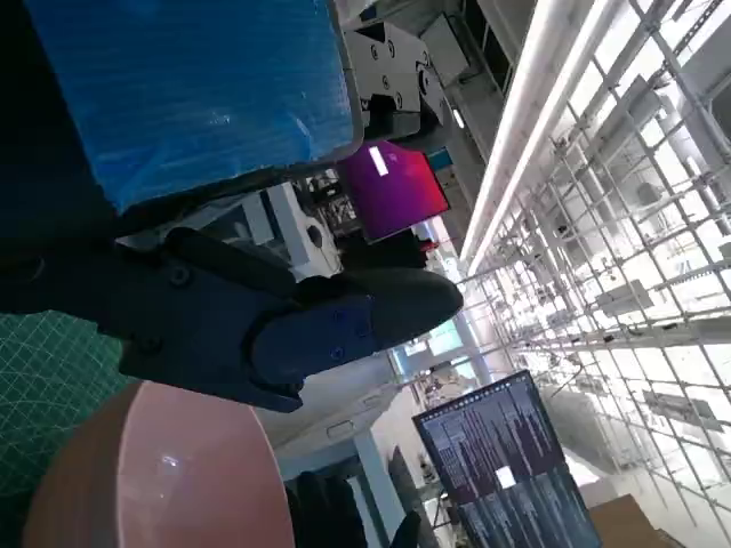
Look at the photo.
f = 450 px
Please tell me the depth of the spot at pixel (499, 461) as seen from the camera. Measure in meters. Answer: Around 1.224 m.
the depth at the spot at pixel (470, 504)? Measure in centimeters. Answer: 125.1 cm, roughly.
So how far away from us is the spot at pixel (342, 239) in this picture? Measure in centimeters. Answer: Approximately 200.0 cm.
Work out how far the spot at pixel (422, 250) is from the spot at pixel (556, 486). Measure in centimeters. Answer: My estimate is 105.5 cm.
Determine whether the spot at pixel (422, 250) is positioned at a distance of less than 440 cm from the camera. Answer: yes
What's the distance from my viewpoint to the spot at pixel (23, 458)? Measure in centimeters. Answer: Depth: 25.2 cm.
